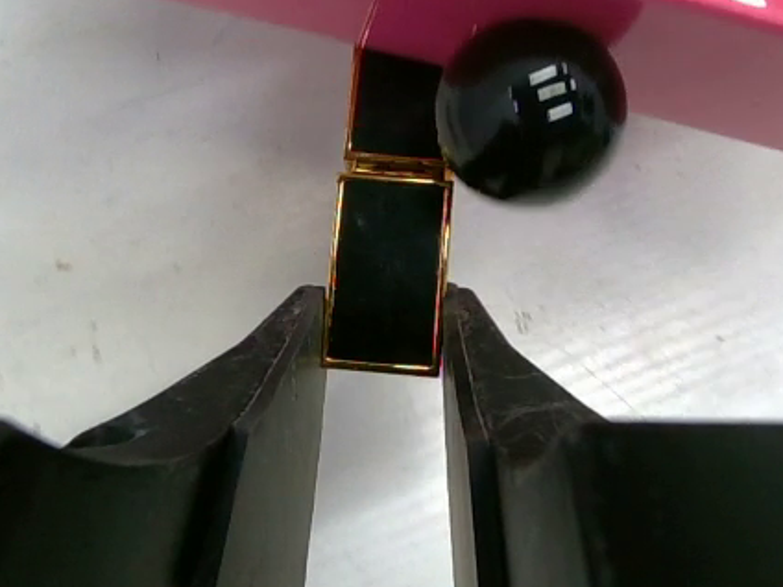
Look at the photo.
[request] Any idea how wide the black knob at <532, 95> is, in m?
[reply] 0.029 m
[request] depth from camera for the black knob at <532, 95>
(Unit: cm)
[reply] 10.7 cm
